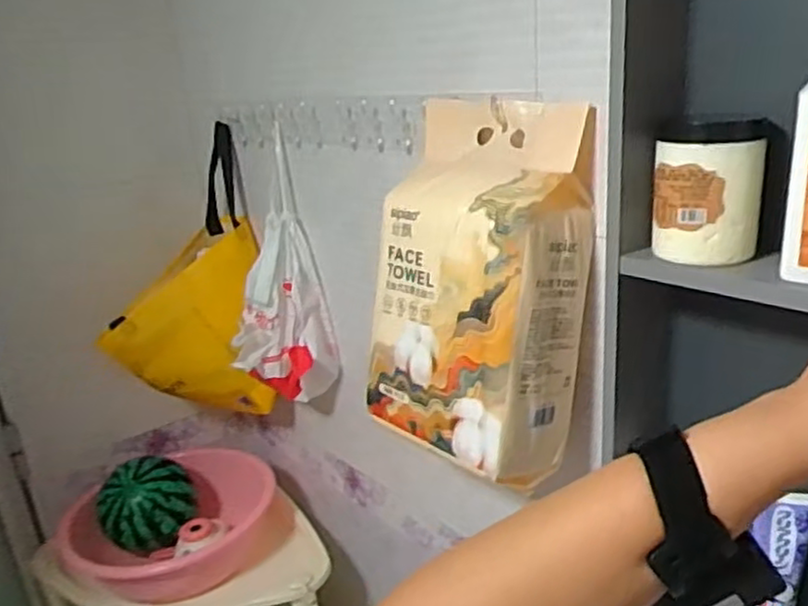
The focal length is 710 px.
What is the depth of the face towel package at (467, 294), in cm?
70.6
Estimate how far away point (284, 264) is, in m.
0.982
